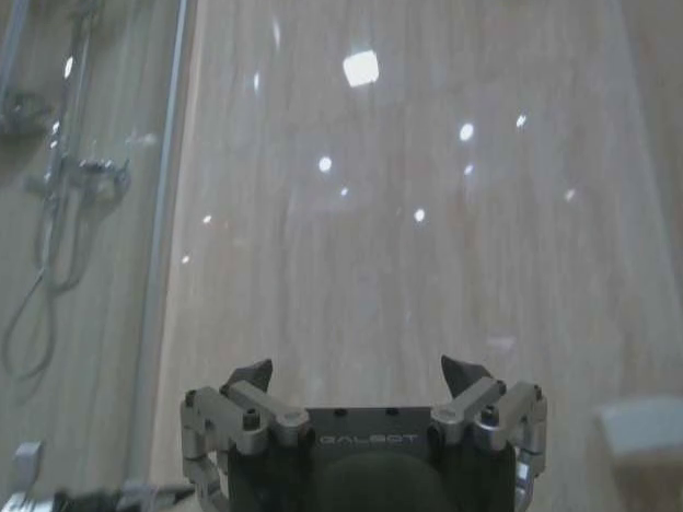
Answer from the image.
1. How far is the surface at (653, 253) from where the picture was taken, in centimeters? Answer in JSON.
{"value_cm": 57.3}
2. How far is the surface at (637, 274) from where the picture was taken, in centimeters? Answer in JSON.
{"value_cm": 58.0}
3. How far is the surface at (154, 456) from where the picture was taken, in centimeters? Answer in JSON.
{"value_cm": 86.9}
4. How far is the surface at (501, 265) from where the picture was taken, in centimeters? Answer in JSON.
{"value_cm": 66.9}
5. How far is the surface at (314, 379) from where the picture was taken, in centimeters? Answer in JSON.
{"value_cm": 75.9}
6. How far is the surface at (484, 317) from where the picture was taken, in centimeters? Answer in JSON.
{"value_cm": 66.5}
